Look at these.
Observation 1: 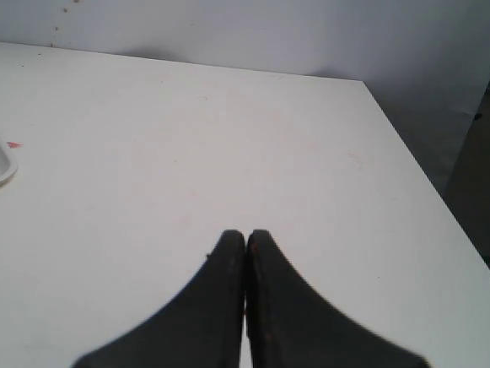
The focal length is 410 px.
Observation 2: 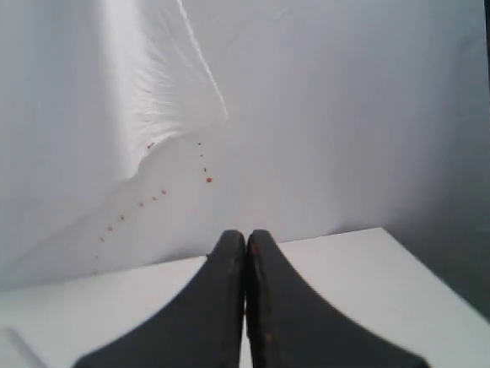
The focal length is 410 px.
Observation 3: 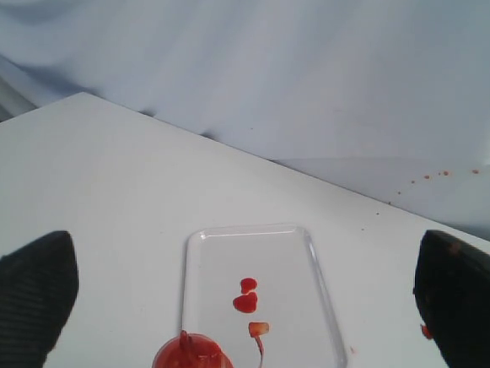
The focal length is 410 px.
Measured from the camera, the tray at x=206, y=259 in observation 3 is sixty-three centimetres away.
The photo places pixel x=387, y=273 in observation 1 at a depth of thirty-seven centimetres.
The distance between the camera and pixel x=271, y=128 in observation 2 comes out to seventy-one centimetres.
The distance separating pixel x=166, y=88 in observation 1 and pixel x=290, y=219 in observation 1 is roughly thirty-one centimetres.
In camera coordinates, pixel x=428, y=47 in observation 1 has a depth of sixty-eight centimetres.
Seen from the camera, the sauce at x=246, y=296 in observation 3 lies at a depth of fifty-seven centimetres.
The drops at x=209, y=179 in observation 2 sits seventy-three centimetres from the camera.
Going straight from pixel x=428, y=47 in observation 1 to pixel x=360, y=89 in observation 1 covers twelve centimetres.
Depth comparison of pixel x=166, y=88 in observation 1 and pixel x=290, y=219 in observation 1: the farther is pixel x=166, y=88 in observation 1.
